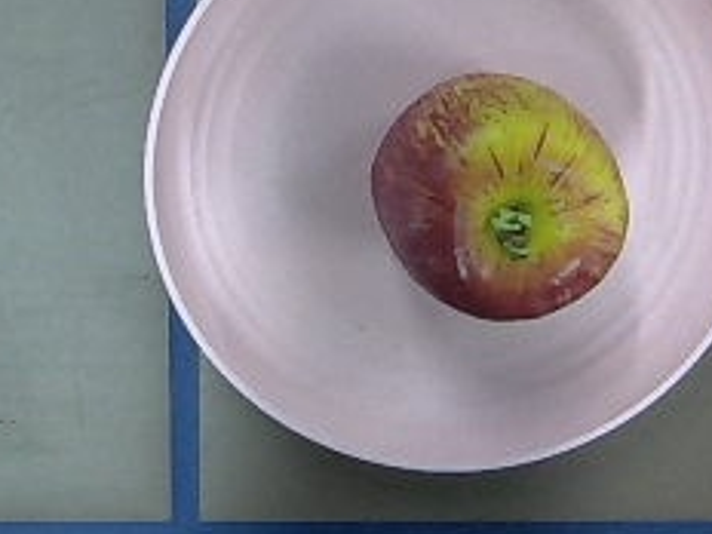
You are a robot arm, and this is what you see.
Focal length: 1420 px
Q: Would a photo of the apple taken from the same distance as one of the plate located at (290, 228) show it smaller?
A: Yes.
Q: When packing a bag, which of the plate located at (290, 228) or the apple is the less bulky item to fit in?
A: The apple.
